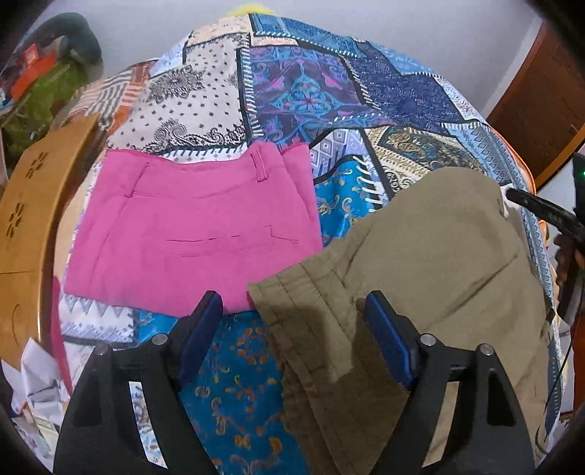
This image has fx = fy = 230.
Q1. hey which is further back, the spot at pixel (449, 306) or the spot at pixel (107, 166)
A: the spot at pixel (449, 306)
B: the spot at pixel (107, 166)
A1. B

Q2. What is the distance between the camera and the spot at pixel (137, 136)?
A: 0.226 m
B: 0.113 m
A2. A

Q3. Is it more than 0.1 m from the camera to the spot at pixel (311, 147)?
A: Yes
B: No
A3. A

Q4. What depth does the camera see the spot at pixel (418, 301) at?
A: 0.114 m
B: 0.233 m
A4. A

Q5. Distance, the spot at pixel (341, 358) to the spot at pixel (107, 166)?
A: 0.306 m
B: 0.125 m
C: 0.480 m
D: 0.196 m
A5. A

Q6. I need to know: is the spot at pixel (341, 358) nearer the camera than the spot at pixel (248, 254) is?
A: No
B: Yes
A6. B

Q7. Kindly provide the distance between the spot at pixel (137, 136) and the spot at pixel (248, 254).
A: 0.235 m
B: 0.079 m
C: 0.136 m
A7. A

